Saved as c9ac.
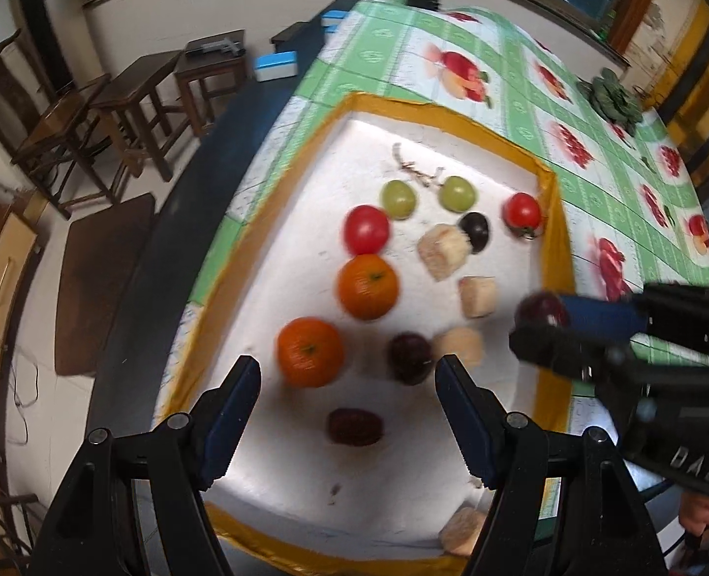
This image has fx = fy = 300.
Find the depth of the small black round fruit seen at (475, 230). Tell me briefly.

Around 7.5in.

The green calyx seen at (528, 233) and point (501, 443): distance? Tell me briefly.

Straight line: 7.3in.

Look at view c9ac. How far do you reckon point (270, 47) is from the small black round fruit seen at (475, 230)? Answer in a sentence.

My estimate is 56.4in.

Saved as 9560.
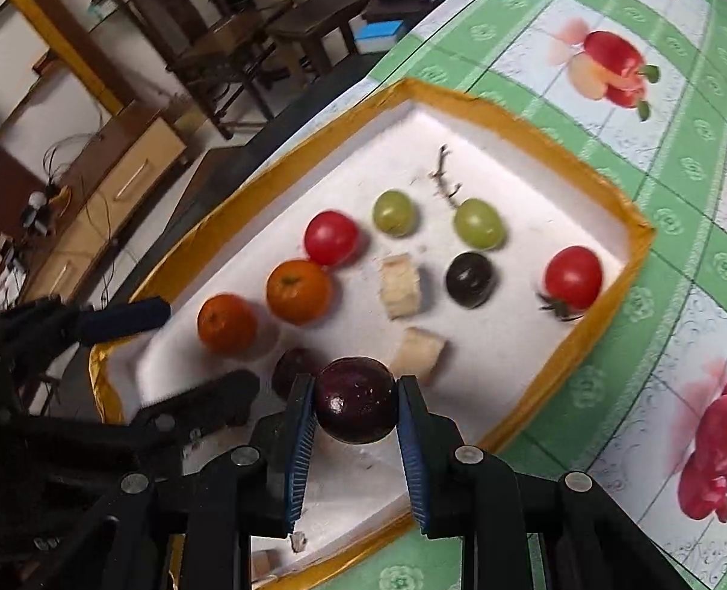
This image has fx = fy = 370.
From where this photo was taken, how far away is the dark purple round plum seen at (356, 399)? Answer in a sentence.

It's about 4.3in away.

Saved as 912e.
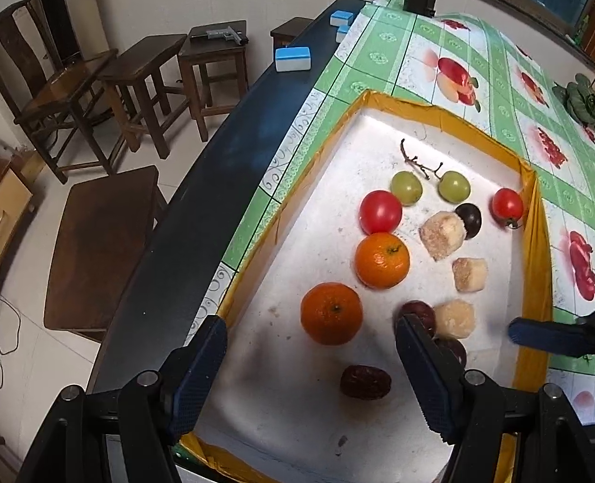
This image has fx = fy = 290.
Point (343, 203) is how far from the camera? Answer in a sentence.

I'd say 8.4in.

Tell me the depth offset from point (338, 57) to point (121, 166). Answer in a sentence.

Point (121, 166) is 36.8in farther back.

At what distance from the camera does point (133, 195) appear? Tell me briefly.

21.6in, roughly.

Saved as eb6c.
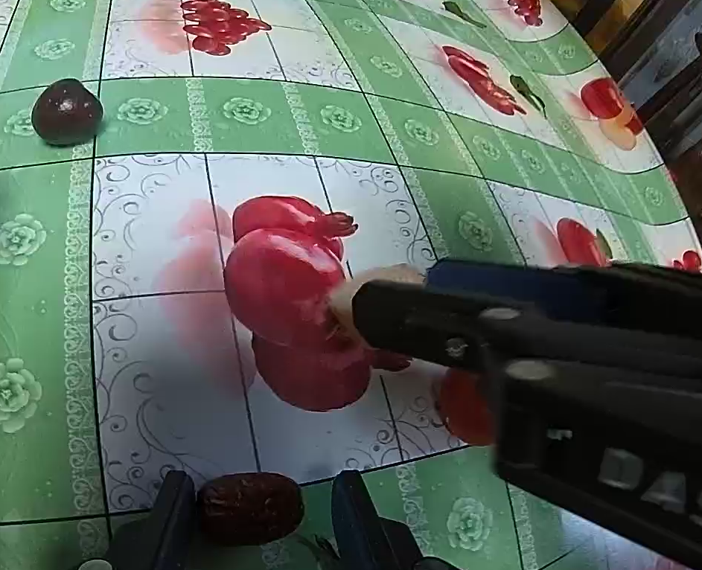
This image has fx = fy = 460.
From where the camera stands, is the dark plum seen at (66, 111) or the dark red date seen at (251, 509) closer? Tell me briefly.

the dark red date

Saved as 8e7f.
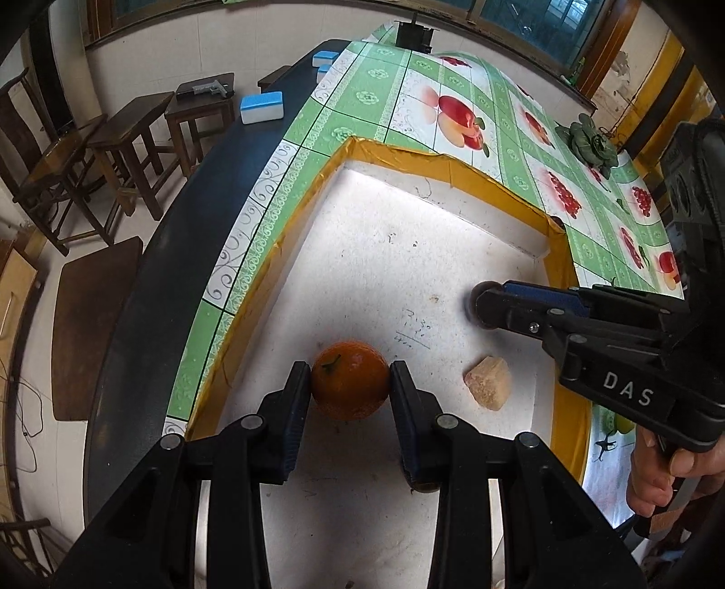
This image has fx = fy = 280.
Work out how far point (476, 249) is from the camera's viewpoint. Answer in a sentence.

It's roughly 7.6in from the lens.

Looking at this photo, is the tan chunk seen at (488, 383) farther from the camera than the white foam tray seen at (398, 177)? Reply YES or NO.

NO

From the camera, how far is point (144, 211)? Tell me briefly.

Roughly 40.3in from the viewpoint.

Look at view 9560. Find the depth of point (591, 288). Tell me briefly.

6.0in, roughly.

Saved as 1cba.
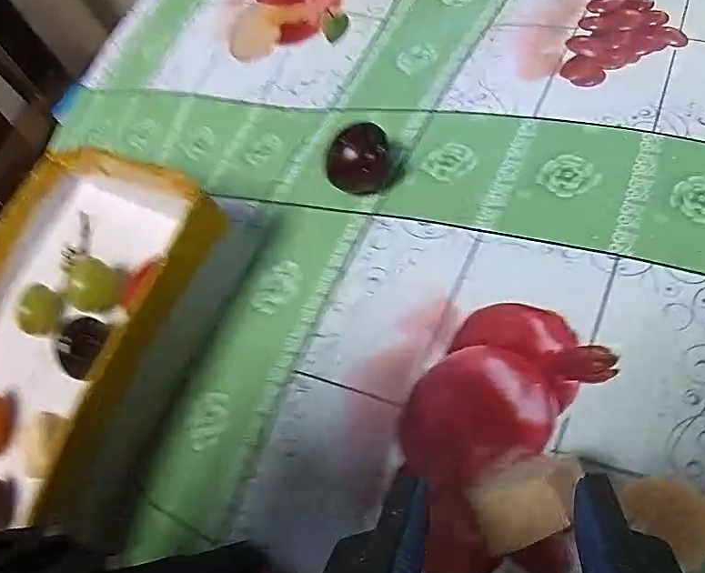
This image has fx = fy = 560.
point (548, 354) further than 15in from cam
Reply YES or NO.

NO

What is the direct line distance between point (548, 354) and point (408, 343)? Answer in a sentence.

My estimate is 1.8in.

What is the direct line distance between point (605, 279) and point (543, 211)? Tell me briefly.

About 1.4in, straight-line.

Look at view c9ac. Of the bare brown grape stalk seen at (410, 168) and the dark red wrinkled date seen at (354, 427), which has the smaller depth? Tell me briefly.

Should be the dark red wrinkled date.

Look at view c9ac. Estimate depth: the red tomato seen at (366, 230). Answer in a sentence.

The camera is 6.7in from the red tomato seen at (366, 230).

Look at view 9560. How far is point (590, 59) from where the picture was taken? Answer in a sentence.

Point (590, 59) sits about 8.2in away.

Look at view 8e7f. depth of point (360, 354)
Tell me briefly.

Approximately 4.5in.

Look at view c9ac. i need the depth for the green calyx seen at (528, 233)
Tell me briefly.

Depth: 8.0in.

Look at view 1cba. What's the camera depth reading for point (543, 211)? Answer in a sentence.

I'd say 7.4in.

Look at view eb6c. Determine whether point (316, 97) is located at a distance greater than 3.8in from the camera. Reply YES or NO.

YES

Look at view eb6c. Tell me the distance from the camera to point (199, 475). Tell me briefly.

About 4.6in from the camera.

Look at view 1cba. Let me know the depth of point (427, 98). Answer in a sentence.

It's 9.7in away.

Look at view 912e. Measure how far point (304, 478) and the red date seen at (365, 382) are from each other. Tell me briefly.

~2.7in

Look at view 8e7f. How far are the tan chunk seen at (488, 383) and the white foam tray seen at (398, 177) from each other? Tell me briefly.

roughly 5.9in

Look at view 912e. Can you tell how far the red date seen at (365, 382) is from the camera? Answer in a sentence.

The depth is 5.7in.

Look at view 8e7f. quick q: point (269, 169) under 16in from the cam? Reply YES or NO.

YES

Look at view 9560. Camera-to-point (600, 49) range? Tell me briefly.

Looks like 8.1in.

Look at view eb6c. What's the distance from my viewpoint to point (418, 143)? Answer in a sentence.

Its depth is about 9.7in.

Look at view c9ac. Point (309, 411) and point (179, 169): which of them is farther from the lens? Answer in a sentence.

It's point (179, 169).

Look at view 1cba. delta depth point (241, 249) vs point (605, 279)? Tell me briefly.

by 2.5in

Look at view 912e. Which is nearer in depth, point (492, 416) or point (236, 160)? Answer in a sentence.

Pretty sure it's point (492, 416).

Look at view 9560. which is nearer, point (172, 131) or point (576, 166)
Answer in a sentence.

Point (576, 166) is the nearer one.

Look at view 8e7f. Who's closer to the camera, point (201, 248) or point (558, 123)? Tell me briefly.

Should be point (201, 248).

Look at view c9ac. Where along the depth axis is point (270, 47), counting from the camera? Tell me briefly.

40.5in.

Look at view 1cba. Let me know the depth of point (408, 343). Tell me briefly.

About 7.2in.

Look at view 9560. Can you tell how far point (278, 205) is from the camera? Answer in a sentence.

I'd say 9.2in.

